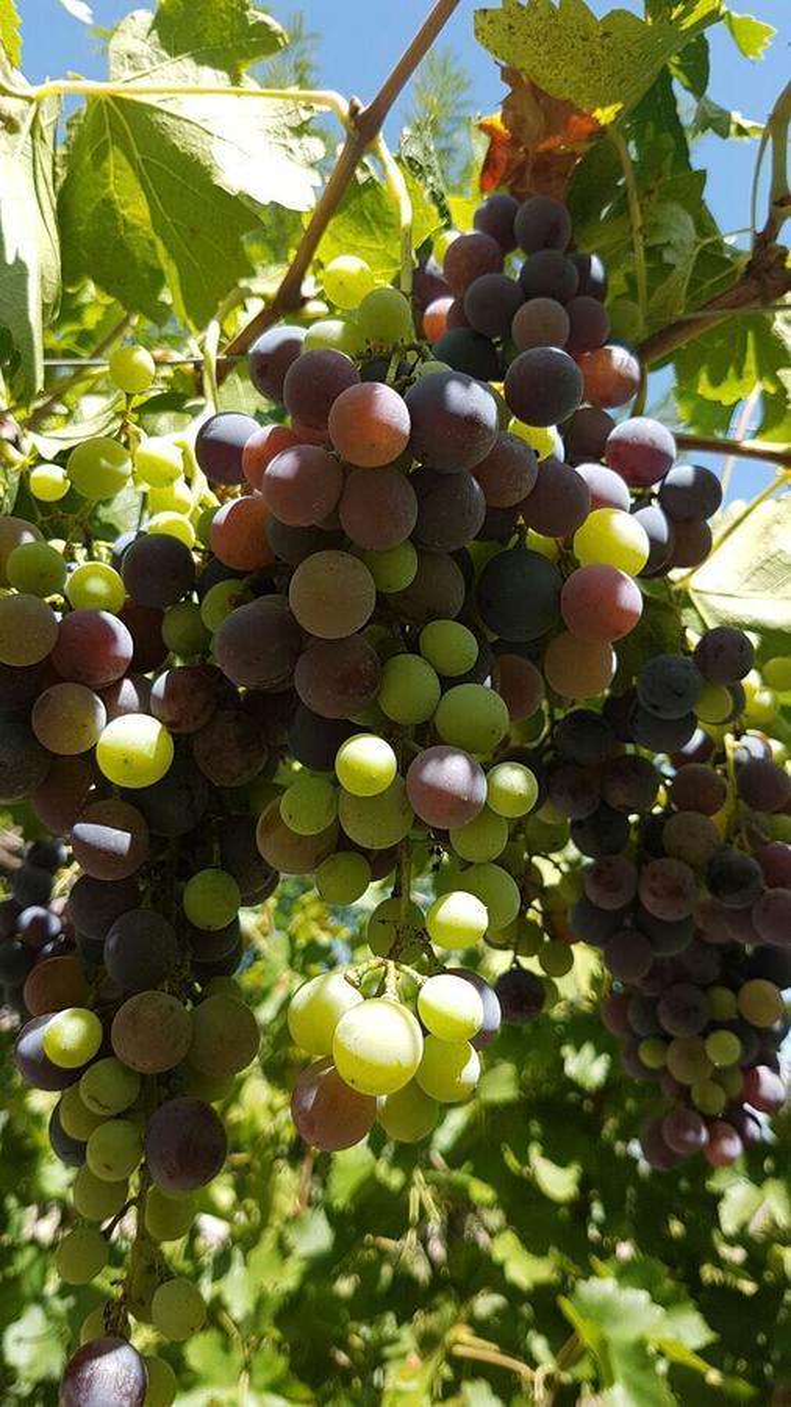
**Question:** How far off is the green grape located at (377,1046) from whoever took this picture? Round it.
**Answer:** Approximately 8 inches.

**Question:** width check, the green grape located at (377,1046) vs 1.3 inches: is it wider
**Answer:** No.

